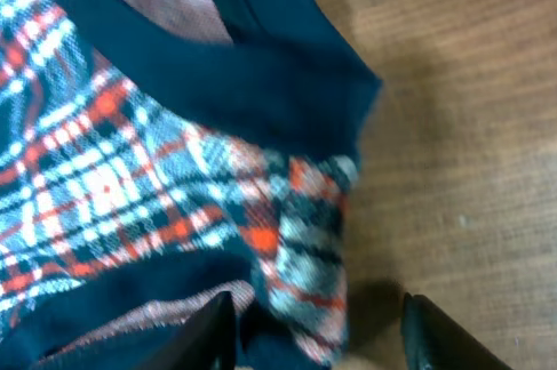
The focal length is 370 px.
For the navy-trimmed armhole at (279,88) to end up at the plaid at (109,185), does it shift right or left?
Left.
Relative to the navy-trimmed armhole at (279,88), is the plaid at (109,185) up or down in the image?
Down.
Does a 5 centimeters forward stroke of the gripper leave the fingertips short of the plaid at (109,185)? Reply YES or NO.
NO.
